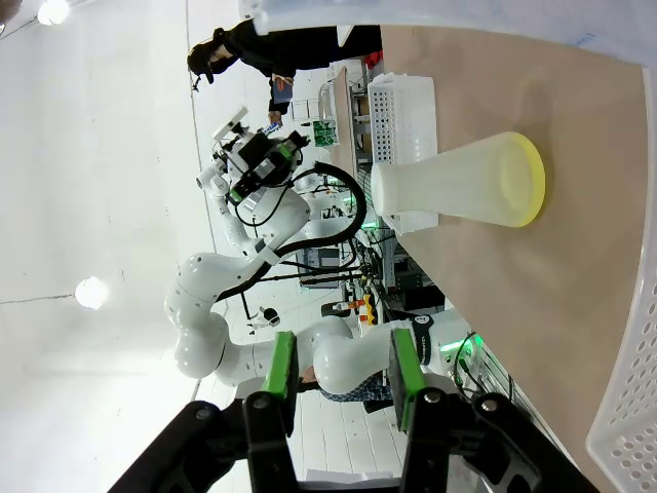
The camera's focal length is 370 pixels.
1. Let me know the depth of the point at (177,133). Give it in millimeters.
4115 millimeters.
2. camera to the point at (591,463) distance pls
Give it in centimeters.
25.3 centimeters.
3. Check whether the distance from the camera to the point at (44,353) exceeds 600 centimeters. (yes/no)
No.
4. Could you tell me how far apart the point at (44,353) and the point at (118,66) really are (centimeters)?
395.6 centimeters.
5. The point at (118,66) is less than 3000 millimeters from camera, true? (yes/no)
No.
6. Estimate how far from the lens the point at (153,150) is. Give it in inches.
162.0 inches.
